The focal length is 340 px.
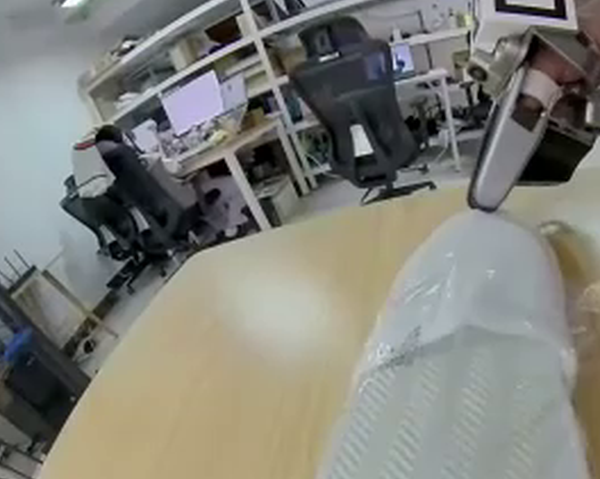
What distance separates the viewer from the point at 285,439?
187mm

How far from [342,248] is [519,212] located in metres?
0.185

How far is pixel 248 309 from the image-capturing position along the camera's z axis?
0.345 metres

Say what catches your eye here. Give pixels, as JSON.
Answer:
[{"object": "shoe", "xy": [464, 384]}]

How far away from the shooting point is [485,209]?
22.3 cm

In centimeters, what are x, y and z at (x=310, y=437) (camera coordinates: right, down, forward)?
(-0.1, 11.0, 17.9)

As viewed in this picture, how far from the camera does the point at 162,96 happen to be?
3147 millimetres

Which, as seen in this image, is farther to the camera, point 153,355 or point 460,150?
point 460,150

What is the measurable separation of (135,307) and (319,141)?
2.116m

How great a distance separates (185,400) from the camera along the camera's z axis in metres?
0.270

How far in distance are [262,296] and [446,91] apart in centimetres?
253.6

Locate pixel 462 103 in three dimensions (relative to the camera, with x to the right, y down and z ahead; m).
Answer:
(1.250, -1.215, 2.705)

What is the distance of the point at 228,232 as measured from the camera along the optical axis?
2968 mm

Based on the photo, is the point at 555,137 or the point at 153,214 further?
the point at 153,214

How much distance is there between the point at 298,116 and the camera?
3.227 metres

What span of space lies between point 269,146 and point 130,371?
3.697 metres

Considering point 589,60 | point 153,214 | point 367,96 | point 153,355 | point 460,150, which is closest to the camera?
point 589,60

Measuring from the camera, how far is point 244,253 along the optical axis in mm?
488
